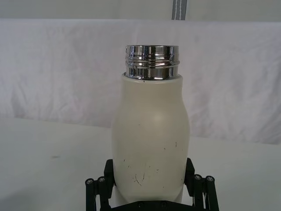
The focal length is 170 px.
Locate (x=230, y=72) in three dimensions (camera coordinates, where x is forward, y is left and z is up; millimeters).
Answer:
(478, -246, 100)

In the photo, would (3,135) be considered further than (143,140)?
Yes

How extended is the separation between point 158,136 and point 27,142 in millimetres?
441

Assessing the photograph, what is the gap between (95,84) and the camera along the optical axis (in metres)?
0.547

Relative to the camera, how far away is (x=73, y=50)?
52.6cm

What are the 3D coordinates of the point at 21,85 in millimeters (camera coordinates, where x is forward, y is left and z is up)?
(598, 420, 80)

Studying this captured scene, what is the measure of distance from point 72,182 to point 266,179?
0.368 m

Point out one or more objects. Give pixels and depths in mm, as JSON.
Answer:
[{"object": "thermos", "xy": [149, 132], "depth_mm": 119}]

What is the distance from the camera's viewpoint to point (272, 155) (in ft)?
1.335

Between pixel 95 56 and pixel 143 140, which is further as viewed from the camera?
pixel 95 56

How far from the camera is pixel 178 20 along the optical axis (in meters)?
0.466

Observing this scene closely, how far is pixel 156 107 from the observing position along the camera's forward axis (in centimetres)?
11.8

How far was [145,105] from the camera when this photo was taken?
11.8 cm

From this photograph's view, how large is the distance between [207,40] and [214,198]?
17.02 inches

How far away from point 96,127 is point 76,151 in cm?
12.9

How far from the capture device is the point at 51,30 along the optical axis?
52.0cm

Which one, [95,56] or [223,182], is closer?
[223,182]

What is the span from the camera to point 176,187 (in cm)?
14.2
